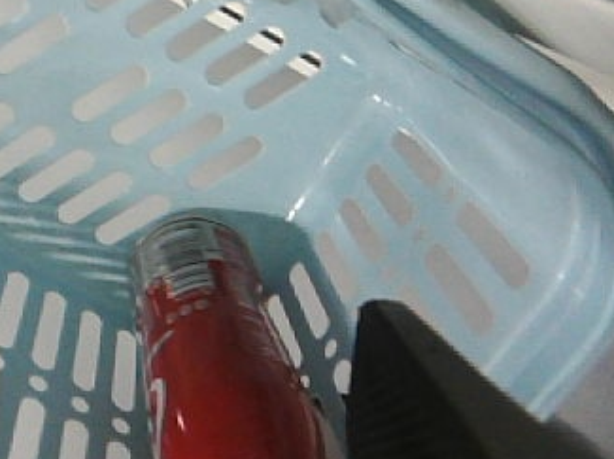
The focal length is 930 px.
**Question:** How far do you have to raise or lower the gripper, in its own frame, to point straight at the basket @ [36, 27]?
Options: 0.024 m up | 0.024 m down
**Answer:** 0.024 m down

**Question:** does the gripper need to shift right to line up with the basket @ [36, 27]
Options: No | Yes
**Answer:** No

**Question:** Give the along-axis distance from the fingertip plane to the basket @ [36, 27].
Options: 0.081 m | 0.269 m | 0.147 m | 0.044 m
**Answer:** 0.269 m

